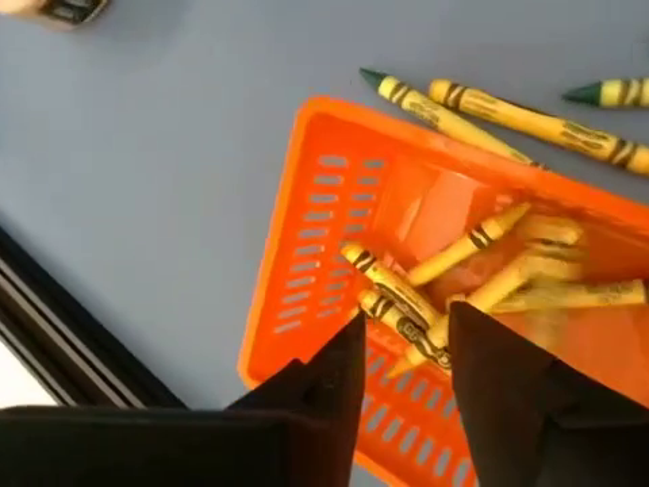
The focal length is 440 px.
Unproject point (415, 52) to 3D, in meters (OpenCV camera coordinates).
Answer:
(0.037, -0.076, 0.173)

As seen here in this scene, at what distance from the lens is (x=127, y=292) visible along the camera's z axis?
30.6cm

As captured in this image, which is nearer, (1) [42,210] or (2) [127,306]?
(2) [127,306]

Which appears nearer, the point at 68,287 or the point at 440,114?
the point at 440,114

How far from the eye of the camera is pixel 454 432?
0.169 metres

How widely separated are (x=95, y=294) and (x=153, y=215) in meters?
0.096

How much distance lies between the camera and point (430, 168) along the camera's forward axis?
0.176 m

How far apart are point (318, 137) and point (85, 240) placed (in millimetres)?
244

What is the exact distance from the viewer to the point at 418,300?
0.173 meters

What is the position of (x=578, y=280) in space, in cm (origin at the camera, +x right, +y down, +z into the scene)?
(9.1, 1.3, 15.1)

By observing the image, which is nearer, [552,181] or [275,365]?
[552,181]

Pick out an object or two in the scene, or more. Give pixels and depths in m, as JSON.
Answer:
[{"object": "orange tray", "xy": [323, 232], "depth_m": 0.171}]

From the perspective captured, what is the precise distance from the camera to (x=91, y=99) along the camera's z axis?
0.287 m

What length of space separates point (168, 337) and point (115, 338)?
0.195 feet

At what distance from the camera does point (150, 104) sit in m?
0.260

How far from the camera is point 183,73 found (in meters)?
0.242

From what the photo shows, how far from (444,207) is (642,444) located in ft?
0.468

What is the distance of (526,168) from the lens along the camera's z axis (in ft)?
0.356
